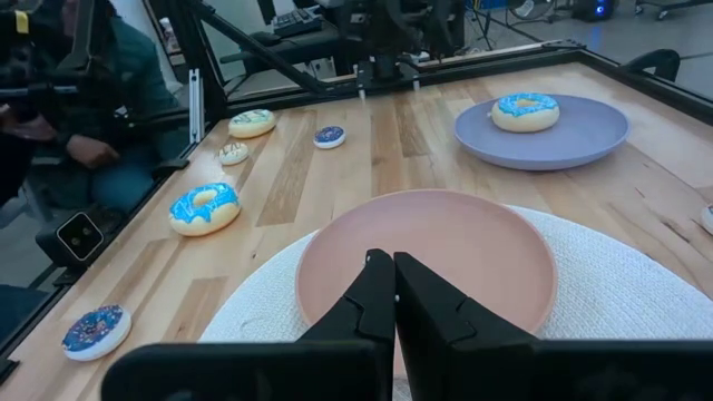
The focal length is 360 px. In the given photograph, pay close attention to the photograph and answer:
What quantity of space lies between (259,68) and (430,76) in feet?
1.46

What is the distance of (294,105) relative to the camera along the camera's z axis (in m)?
0.74

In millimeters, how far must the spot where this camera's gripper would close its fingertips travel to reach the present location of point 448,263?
206

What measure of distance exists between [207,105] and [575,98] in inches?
25.72

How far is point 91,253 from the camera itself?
0.40m

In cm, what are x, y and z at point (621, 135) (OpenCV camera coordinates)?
(29.2, -7.6, 39.0)

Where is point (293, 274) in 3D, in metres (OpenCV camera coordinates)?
(-0.055, 0.064, 0.329)

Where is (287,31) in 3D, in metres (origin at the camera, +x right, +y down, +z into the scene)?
(-0.198, -0.518, 1.074)

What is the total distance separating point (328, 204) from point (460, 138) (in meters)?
0.19

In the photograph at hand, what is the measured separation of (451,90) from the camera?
664mm

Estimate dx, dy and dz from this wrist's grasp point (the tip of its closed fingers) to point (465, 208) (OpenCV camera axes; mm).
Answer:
(94, -15, 230)

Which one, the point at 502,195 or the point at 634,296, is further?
the point at 502,195

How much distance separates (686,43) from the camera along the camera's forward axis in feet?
8.54

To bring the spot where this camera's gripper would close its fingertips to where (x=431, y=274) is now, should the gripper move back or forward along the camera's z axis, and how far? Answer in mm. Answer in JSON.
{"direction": "back", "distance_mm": 22}

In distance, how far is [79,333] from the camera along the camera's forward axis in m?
0.29

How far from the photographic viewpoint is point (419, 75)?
707mm

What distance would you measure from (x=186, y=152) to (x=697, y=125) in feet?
2.38

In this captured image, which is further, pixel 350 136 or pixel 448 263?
pixel 350 136

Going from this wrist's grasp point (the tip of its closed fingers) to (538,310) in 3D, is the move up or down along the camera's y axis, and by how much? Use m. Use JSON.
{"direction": "down", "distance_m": 0.051}

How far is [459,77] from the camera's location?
704mm

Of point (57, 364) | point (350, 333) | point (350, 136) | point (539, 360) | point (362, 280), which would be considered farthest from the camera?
point (350, 136)

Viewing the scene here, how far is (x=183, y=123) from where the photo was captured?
73.6 centimetres

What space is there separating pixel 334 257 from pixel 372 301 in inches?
9.81

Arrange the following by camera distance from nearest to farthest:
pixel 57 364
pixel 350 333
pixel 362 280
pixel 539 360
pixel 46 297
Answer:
pixel 539 360 < pixel 350 333 < pixel 362 280 < pixel 57 364 < pixel 46 297

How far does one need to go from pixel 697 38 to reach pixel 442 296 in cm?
382.0

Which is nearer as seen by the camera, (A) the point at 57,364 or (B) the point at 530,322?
(B) the point at 530,322

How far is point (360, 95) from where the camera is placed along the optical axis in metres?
0.72
